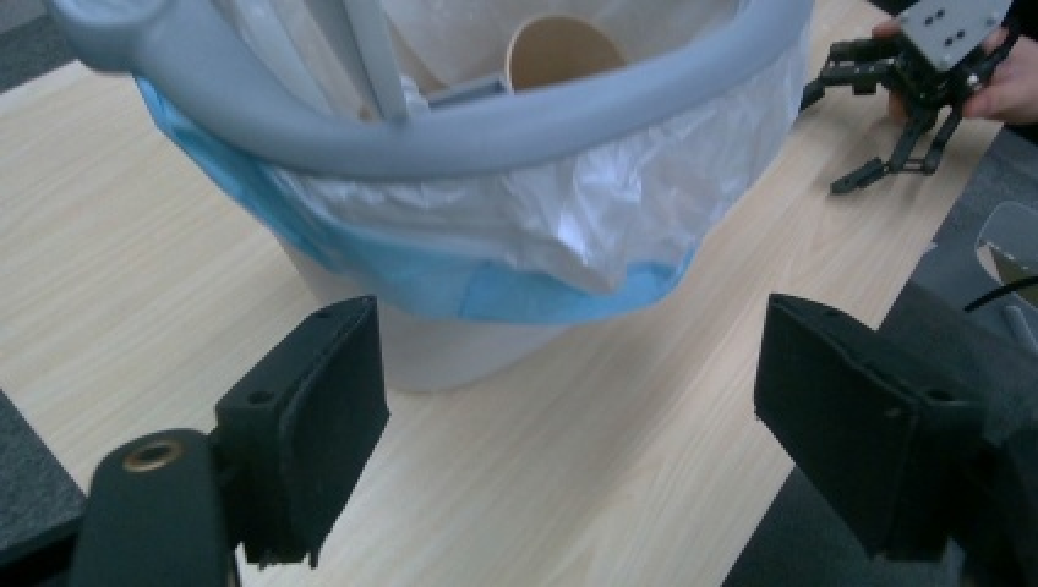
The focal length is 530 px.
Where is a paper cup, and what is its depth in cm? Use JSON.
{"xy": [564, 50], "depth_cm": 28.3}
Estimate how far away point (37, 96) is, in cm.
40.1
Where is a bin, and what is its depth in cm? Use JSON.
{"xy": [490, 135], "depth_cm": 11.9}
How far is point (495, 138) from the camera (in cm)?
11.9
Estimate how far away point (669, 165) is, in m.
0.159
